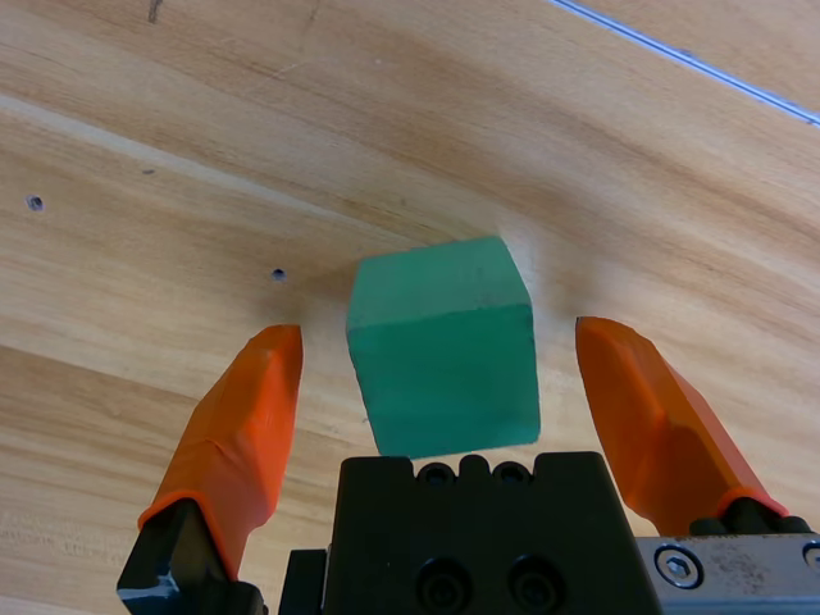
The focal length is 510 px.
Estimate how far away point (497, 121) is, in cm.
12.7
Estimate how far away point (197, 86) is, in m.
0.12
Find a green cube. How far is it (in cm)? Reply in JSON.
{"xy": [442, 345], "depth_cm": 11.1}
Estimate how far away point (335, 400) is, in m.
0.17
